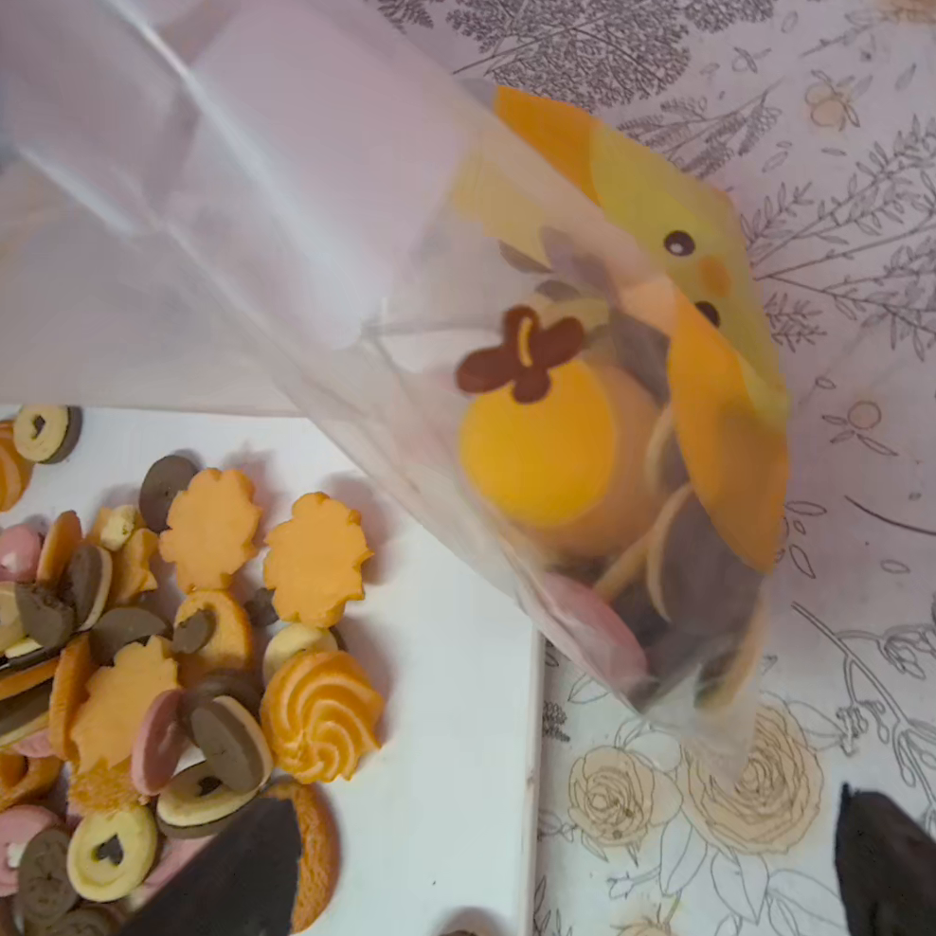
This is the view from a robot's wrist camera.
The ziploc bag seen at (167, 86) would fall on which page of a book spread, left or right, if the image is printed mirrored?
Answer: right
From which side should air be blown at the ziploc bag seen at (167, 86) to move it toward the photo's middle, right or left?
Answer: left
